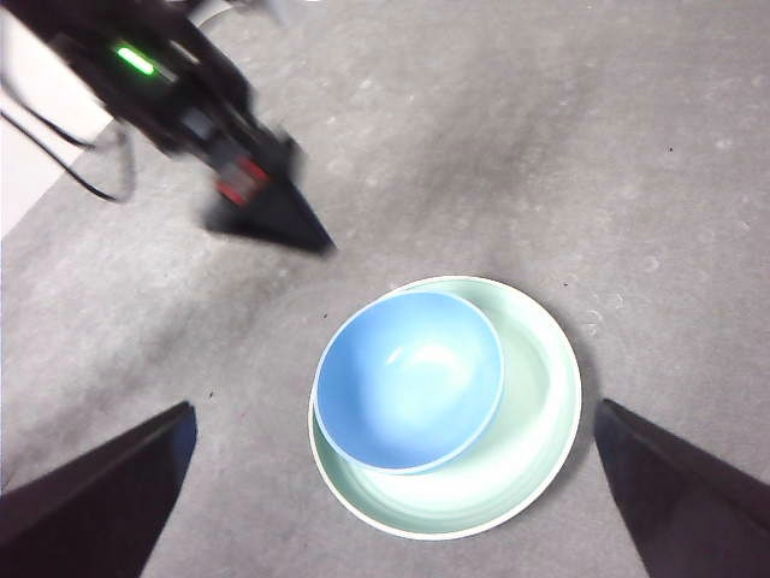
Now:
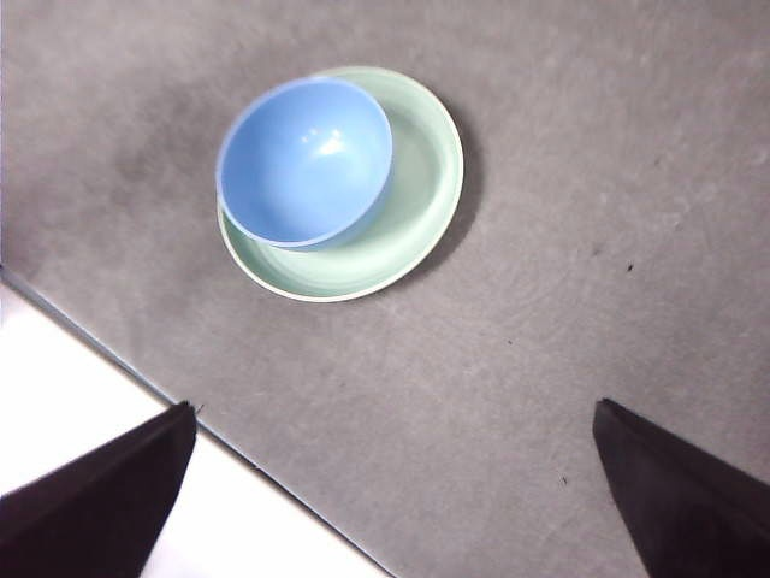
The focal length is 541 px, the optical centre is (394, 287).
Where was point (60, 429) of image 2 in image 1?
out of view
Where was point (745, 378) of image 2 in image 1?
hidden
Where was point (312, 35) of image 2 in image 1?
hidden
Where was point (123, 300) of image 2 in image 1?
hidden
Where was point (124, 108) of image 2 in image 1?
[102, 316]
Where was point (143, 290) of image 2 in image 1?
hidden
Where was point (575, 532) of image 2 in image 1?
out of view
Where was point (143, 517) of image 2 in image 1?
on the gripper
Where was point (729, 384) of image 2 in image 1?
hidden
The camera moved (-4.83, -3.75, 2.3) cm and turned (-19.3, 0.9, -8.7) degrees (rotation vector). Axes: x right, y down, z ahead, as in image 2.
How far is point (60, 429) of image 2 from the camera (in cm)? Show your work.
In image 1: out of view, so can't triangulate
Depth ≈ 43.2 cm
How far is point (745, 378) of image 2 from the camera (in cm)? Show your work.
In image 1: hidden, so can't triangulate
Depth ≈ 33.5 cm
